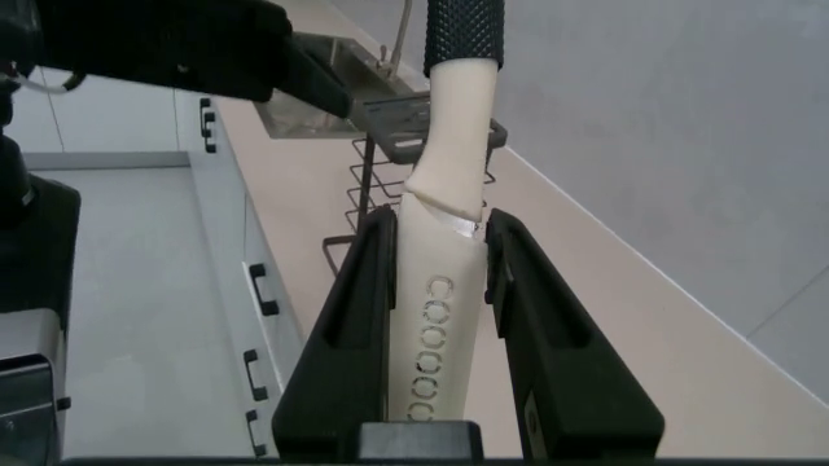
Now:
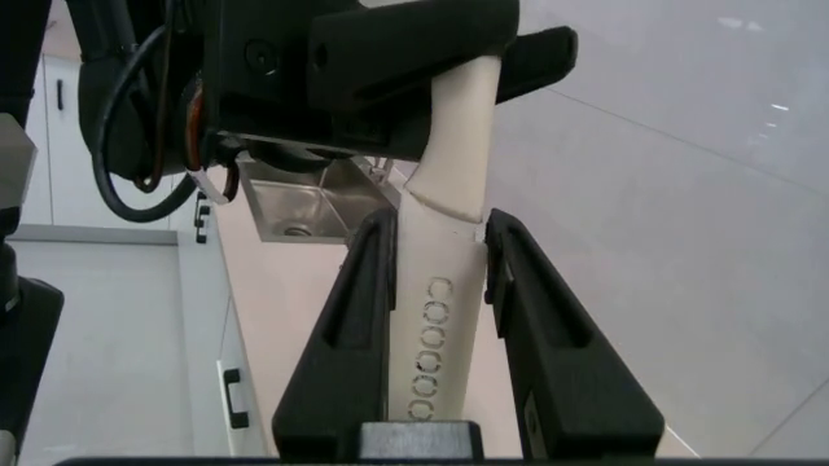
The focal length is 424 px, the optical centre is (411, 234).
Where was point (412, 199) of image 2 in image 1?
moved
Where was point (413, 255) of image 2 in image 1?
moved
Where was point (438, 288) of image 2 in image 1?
moved
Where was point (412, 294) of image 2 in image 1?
moved
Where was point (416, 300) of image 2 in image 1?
moved
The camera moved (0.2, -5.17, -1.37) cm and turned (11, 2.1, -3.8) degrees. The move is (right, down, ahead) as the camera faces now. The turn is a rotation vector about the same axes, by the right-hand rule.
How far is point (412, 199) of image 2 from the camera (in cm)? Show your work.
Match in image 1: it moved, so can't triangulate
Estimated depth ≈ 11.2 cm
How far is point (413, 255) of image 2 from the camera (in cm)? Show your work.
Match in image 1: it moved, so can't triangulate
Estimated depth ≈ 11.1 cm
